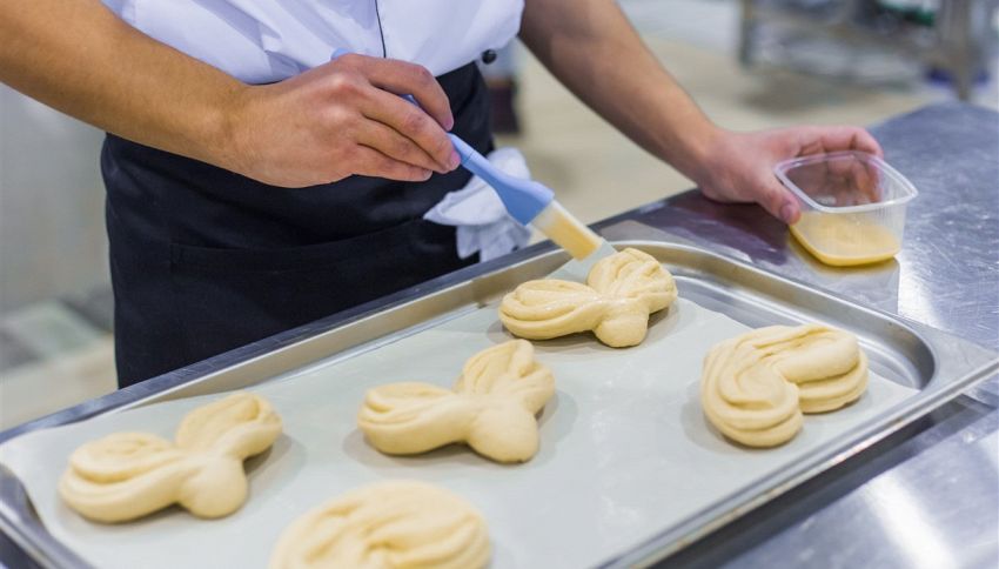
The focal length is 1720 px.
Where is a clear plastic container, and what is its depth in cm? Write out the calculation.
Location: (847, 206)
Edge pixels: (778, 163), (900, 240)
Span in pixels = sqrt((900 - 778)^2 + (240 - 163)^2) = 144 px
True span ≈ 10.9 cm
Depth = focal length * true span / span in pixels = 1720 * 10.9 / 144 = 130.2 cm
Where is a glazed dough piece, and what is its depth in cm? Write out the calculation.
Location: (172, 466)
Edge pixels: (64, 499), (280, 430)
Span in pixels = sqrt((280 - 64)^2 + (499 - 430)^2) = 227 px
True span ≈ 13.2 cm
Depth = focal length * true span / span in pixels = 1720 * 13.2 / 227 = 100.0 cm
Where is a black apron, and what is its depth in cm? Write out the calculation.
Location: (263, 247)
Edge pixels: (115, 286), (489, 148)
Span in pixels = sqrt((489 - 115)^2 + (286 - 148)^2) = 399 px
True span ≈ 29.8 cm
Depth = focal length * true span / span in pixels = 1720 * 29.8 / 399 = 128.5 cm
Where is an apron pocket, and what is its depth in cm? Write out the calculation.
Location: (297, 281)
Edge pixels: (180, 307), (453, 248)
Span in pixels = sqrt((453 - 180)^2 + (307 - 248)^2) = 279 px
True span ≈ 20.9 cm
Depth = focal length * true span / span in pixels = 1720 * 20.9 / 279 = 128.8 cm
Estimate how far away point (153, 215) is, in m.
1.278
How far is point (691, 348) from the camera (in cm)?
115.9
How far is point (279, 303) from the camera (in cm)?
128.9
